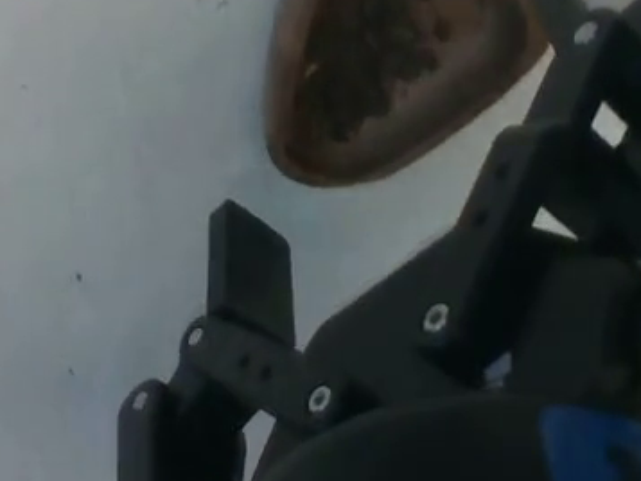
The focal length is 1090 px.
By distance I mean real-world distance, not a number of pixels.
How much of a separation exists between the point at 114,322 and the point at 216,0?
0.451 ft

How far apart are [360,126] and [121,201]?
8.6 cm

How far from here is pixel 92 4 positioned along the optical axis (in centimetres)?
32.1

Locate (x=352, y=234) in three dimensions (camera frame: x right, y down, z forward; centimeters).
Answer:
(1.1, -0.2, 38.1)

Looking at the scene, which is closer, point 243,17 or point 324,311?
point 243,17

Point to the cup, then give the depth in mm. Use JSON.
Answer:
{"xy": [394, 33], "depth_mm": 327}

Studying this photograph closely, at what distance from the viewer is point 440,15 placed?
323 millimetres

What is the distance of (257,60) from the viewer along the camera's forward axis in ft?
1.103

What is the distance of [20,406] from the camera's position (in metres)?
0.431

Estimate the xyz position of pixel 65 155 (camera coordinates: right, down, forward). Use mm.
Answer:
(-84, -28, 355)

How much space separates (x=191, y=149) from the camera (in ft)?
1.167

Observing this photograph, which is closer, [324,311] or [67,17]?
[67,17]

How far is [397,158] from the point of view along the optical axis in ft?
1.097

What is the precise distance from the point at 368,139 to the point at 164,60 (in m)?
0.068

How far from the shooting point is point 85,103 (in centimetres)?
34.2

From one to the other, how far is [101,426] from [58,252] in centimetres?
9.3

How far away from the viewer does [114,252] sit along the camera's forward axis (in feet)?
1.252
